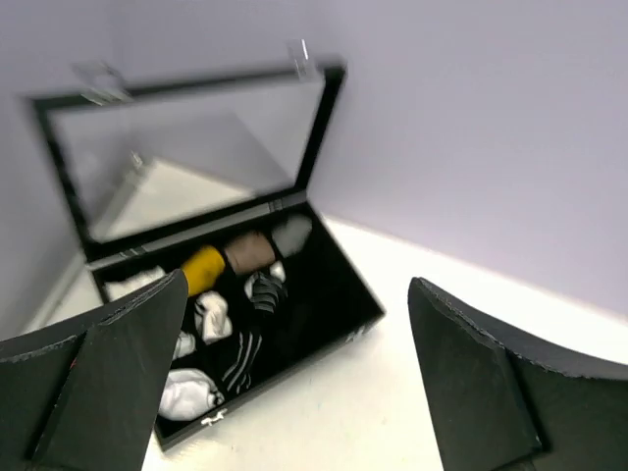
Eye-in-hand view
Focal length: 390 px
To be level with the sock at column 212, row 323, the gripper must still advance 16.4 centimetres.
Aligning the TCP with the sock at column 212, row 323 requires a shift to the left.
